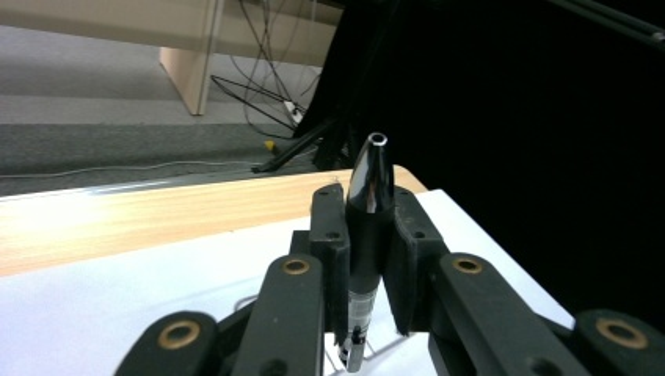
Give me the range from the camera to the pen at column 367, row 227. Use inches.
The depth is 3.5 inches.
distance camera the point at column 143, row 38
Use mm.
Maybe 1375 millimeters.
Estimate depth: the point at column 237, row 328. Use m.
Roughly 0.065 meters.
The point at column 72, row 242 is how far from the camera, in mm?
Close to 320 millimeters.
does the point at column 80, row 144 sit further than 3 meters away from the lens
nope
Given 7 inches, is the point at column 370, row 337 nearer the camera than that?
nope
